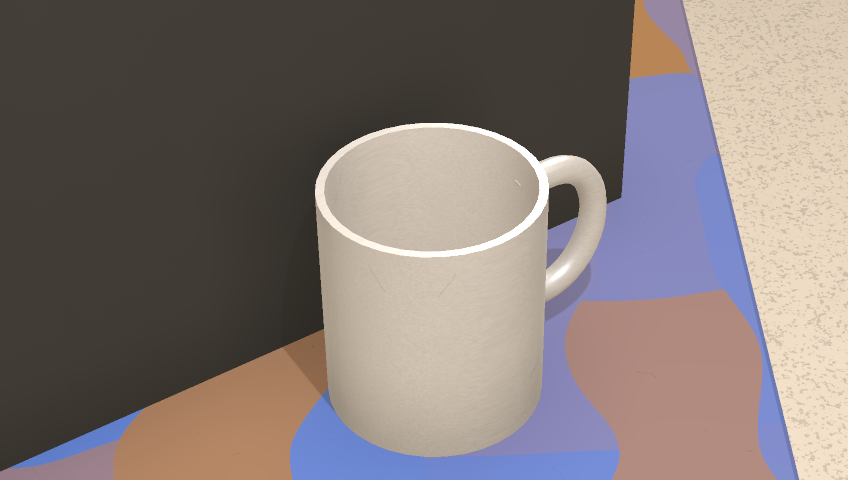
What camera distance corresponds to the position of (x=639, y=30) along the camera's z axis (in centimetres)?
78.7

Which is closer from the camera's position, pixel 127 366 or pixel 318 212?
pixel 318 212

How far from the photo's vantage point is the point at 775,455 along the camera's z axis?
55.6 centimetres

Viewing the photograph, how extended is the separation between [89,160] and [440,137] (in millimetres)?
123

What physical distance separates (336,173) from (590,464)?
13.0cm

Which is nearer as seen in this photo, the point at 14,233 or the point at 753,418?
the point at 14,233

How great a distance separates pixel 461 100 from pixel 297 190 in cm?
7.1

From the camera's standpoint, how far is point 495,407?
0.552 meters

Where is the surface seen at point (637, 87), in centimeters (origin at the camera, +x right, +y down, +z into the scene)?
(9.7, -6.9, 74.6)

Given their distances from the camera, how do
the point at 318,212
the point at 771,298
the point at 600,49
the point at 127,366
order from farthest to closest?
the point at 771,298 → the point at 600,49 → the point at 127,366 → the point at 318,212

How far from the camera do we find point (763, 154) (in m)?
1.943

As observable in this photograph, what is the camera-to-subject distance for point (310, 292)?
599 mm

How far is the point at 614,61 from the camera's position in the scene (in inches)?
24.91

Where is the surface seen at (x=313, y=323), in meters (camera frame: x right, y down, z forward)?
(-0.041, 0.031, 0.608)

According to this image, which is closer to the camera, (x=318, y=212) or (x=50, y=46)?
(x=50, y=46)

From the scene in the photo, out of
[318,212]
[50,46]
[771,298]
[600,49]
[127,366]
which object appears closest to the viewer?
[50,46]

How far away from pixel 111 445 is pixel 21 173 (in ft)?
0.369

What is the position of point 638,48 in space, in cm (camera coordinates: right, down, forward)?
(10.1, -9.0, 77.3)

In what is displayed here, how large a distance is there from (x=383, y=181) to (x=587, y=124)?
107mm

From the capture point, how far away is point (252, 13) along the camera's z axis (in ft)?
1.710

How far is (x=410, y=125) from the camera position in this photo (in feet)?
1.858

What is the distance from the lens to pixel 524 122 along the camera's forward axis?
24.42 inches

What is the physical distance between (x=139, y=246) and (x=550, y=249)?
0.180 m
